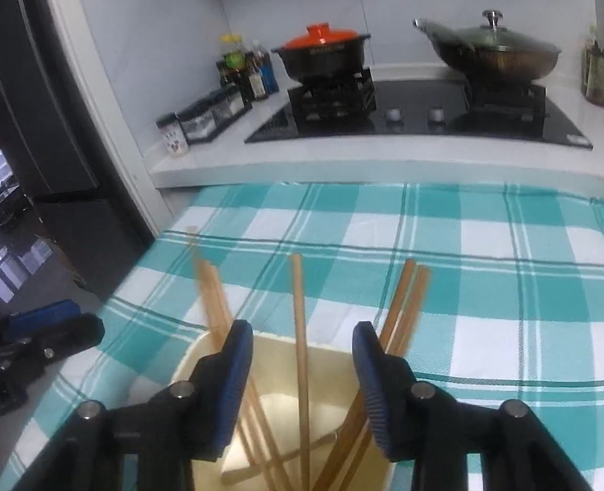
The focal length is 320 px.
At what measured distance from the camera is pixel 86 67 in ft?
1.64

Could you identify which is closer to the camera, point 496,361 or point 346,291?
point 496,361

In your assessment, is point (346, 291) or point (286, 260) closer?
point (346, 291)

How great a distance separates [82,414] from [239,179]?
2.010 feet

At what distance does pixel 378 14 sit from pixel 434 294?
87.5cm

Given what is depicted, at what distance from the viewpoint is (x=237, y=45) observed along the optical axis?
0.91m

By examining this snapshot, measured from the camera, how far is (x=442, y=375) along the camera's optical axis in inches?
10.94

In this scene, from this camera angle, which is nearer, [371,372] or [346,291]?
[371,372]

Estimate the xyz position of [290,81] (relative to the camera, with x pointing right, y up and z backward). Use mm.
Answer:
(-40, 574, -1018)

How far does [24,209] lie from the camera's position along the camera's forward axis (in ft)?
6.43

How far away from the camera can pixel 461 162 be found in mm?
452

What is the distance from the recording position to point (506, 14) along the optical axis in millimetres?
608

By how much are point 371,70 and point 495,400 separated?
96.2cm

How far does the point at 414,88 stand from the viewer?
2.458ft

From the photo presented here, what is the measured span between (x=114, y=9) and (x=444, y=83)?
2.954ft

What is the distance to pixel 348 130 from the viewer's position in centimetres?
61.0

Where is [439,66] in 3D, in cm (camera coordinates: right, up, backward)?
(42.4, 54.7, -80.5)

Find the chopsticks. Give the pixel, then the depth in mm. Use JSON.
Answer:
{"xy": [301, 351], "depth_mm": 207}
